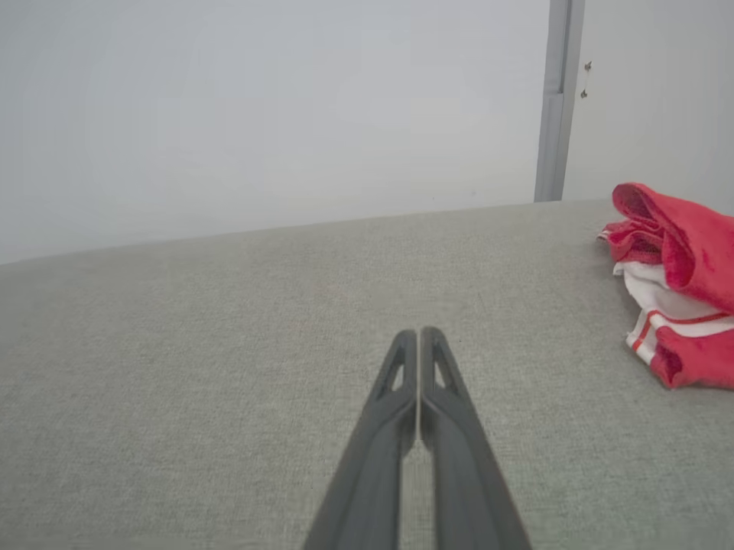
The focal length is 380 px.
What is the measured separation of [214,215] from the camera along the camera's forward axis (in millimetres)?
646

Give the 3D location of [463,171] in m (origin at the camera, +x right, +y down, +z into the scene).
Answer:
(0.158, -0.168, 0.598)

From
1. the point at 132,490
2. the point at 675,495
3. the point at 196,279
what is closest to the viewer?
the point at 675,495

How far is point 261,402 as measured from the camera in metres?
0.23

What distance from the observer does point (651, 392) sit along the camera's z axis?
191 millimetres

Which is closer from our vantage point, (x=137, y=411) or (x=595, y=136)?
(x=137, y=411)

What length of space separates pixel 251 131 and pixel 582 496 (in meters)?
0.58

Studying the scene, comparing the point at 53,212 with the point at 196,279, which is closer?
the point at 196,279

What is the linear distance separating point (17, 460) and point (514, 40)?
650 mm

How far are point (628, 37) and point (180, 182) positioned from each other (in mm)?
716

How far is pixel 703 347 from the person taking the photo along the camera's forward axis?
192 mm

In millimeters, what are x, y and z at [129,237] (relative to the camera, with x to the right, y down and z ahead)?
(-393, -62, 671)

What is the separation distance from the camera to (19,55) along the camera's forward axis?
0.52m

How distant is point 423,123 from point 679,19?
0.41 m

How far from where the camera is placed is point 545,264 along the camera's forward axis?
11.93 inches

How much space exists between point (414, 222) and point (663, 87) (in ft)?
1.65

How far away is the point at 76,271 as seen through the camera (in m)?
0.44

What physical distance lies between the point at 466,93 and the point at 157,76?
0.43 m

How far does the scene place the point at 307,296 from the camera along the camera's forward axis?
1.018 ft

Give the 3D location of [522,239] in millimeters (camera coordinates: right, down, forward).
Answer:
(149, -34, 347)

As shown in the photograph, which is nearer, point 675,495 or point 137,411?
point 675,495

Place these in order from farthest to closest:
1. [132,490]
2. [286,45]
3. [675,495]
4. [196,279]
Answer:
[286,45], [196,279], [132,490], [675,495]

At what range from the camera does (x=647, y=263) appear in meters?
0.24
